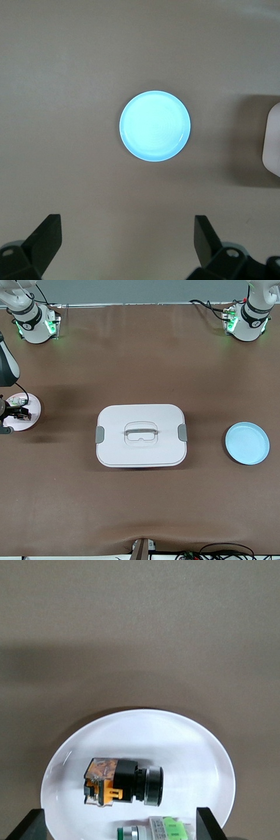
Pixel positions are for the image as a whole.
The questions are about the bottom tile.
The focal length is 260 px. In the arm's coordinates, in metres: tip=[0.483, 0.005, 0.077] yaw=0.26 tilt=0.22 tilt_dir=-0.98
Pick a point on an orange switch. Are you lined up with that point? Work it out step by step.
Orange switch: pixel (123, 782)
Where the gripper would land: (119, 770)
Gap right in the image ~ 0.003 m
Gap up in the image ~ -0.008 m
Image right, in the arm's axes = (cos(yaw), sin(yaw)) = (cos(0.26), sin(0.26)) = (0.966, 0.257)
Image up, in the arm's axes = (-sin(yaw), cos(yaw)) = (-0.257, 0.966)
Move = gap right * image right + gap up * image up = 0.003 * (0.966, 0.257) + (-0.008) * (-0.257, 0.966) = (0.005, -0.007) m
New position = tip + move = (0.483, 0.005) + (0.005, -0.007) = (0.488, -0.002) m
Length of the move = sqrt(0.005**2 + (-0.007)**2) = 0.009 m
Lined up (within 0.02 m)? 0.009 < 0.02, so yes
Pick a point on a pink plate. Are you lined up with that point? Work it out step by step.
Pink plate: pixel (189, 757)
Where the gripper would land: (119, 770)
Gap right in the image ~ 0.068 m
Gap up in the image ~ -0.007 m, ignoring height (the point only appears above the landing spot because of the viewpoint)
Image right, in the arm's axes = (cos(yaw), sin(yaw)) = (cos(0.26), sin(0.26)) = (0.966, 0.257)
Image up, in the arm's axes = (-sin(yaw), cos(yaw)) = (-0.257, 0.966)
Move = gap right * image right + gap up * image up = 0.068 * (0.966, 0.257) + (-0.007) * (-0.257, 0.966) = (0.067, 0.011) m
New position = tip + move = (0.483, 0.005) + (0.067, 0.011) = (0.550, 0.016) m
Length of the move = sqrt(0.067**2 + 0.011**2) = 0.068 m
Lined up (within 0.02 m)? 0.068 >= 0.02, so no
